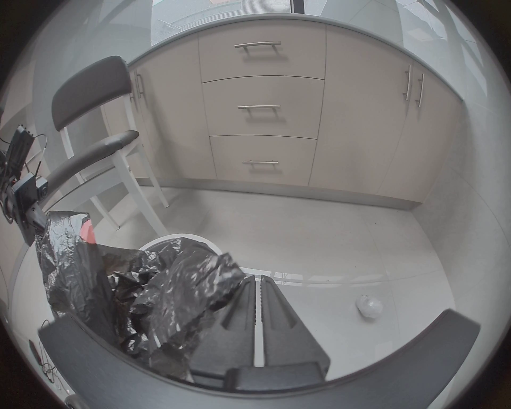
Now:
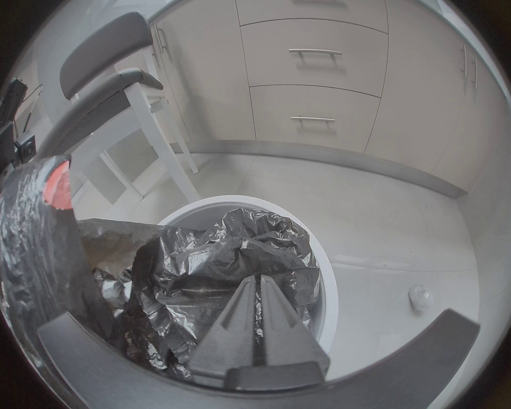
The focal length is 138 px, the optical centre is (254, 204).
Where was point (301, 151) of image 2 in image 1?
[257, 187]
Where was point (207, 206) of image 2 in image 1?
[167, 241]
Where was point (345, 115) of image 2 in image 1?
[288, 157]
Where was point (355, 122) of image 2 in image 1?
[297, 162]
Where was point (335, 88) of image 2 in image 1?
[277, 136]
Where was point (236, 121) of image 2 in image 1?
[200, 163]
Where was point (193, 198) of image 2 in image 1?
[161, 232]
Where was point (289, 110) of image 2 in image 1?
[241, 155]
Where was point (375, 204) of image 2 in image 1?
[320, 228]
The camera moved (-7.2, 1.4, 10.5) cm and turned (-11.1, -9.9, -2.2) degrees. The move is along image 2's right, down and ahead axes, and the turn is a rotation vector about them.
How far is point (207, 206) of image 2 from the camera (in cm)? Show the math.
Same point in image 1: (167, 241)
Lens distortion: too large to triangulate
Depth by eye ≈ 18.1 cm
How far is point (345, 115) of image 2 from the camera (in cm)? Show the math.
Same point in image 1: (288, 157)
Lens distortion: too large to triangulate
Depth by eye ≈ 36.9 cm
